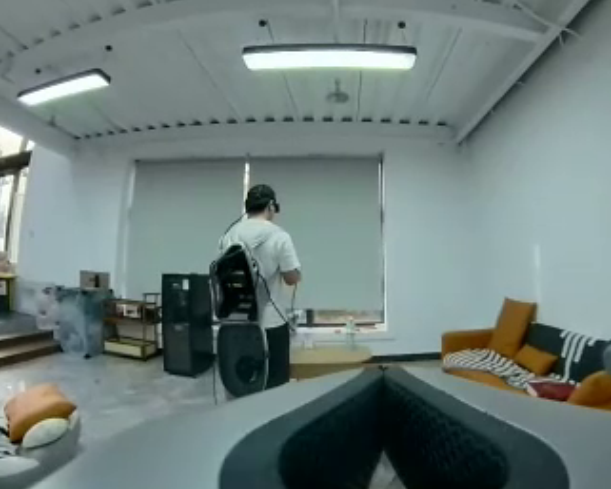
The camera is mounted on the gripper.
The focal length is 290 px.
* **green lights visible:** no
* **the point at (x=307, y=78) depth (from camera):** 2.70 meters
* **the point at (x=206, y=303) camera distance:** 3.36 meters
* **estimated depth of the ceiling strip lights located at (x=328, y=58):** 1.80 meters
